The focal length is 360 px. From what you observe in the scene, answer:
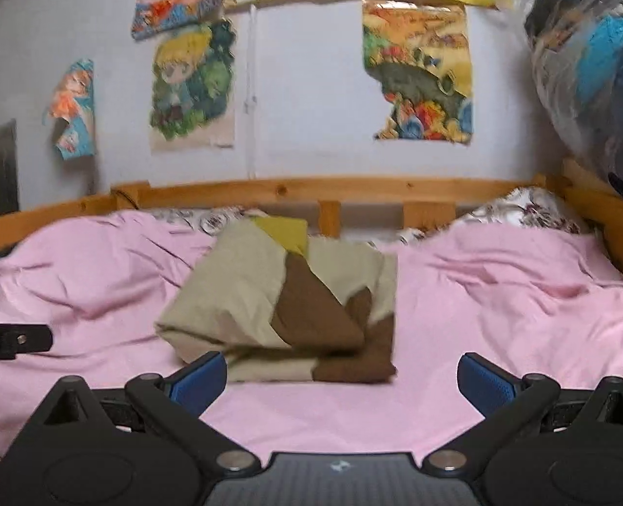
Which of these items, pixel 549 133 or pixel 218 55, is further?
pixel 218 55

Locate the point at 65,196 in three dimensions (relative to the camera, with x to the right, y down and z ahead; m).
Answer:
(-0.855, -0.202, 1.028)

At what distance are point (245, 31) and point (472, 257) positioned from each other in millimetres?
781

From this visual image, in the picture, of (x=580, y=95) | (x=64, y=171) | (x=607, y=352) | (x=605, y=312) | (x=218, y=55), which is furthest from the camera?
(x=64, y=171)

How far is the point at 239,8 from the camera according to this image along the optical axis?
79.4 cm

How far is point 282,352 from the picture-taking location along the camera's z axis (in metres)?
0.396

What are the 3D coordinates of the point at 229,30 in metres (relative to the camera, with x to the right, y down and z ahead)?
(-0.231, -0.592, 0.819)

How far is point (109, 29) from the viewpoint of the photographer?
0.868 metres

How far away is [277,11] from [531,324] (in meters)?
0.903

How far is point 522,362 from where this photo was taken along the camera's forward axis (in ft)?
1.136

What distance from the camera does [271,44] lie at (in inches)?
32.00

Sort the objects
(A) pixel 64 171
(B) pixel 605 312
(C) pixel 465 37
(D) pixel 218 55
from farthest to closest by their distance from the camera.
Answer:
(A) pixel 64 171
(D) pixel 218 55
(C) pixel 465 37
(B) pixel 605 312

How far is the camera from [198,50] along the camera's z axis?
0.844 meters

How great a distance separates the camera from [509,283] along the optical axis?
473mm

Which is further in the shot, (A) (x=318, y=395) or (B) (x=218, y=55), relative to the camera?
(B) (x=218, y=55)

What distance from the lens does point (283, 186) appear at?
0.821 meters

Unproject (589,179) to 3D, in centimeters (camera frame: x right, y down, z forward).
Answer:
(56.8, -16.2, 57.4)

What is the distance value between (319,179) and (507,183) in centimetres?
42.8

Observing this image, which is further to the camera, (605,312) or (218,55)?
(218,55)

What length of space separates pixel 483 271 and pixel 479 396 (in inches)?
18.30

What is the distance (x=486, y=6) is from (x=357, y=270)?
775mm

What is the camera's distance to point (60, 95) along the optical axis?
2.665ft

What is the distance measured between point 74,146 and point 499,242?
1023mm
